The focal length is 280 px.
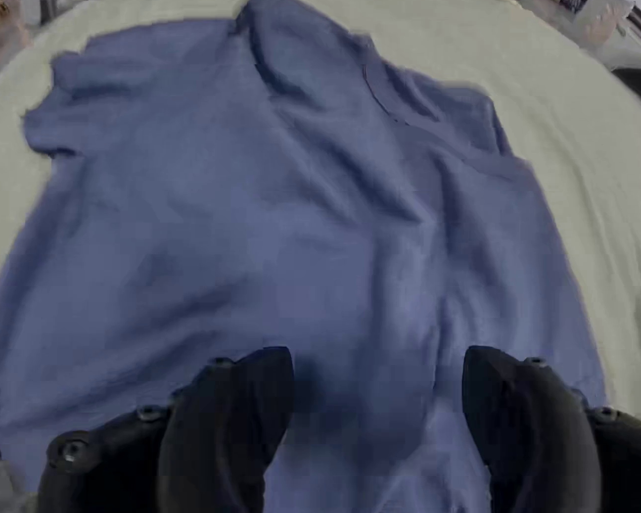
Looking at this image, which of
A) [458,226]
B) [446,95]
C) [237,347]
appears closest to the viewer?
[237,347]

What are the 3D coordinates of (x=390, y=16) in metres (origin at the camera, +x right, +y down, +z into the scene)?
(0.060, -0.240, 0.207)

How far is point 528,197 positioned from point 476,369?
133 mm

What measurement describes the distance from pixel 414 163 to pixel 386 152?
0.72 inches

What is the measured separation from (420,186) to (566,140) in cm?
19.1

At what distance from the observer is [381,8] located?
0.212m

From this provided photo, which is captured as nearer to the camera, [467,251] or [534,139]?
[467,251]

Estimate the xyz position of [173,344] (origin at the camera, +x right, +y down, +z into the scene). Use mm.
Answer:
(-67, 40, 114)

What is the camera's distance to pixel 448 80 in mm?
180

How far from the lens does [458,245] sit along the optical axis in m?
0.137

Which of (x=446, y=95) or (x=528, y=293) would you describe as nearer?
(x=528, y=293)

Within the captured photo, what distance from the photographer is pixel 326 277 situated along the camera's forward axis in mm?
131

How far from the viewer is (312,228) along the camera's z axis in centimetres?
13.7

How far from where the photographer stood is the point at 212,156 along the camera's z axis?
0.140 m

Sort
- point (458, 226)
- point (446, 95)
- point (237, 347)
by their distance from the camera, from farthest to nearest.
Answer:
point (446, 95) → point (458, 226) → point (237, 347)

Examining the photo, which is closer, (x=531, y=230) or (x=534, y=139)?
(x=531, y=230)

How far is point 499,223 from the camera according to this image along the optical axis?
142 mm

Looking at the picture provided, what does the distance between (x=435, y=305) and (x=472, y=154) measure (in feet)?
0.345

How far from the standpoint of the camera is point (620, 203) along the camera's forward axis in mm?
165

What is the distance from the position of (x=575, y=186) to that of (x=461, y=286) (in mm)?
160

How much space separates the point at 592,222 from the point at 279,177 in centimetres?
24.0

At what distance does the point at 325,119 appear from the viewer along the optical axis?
15.2cm

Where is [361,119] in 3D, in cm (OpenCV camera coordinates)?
(2.3, -8.2, 15.5)
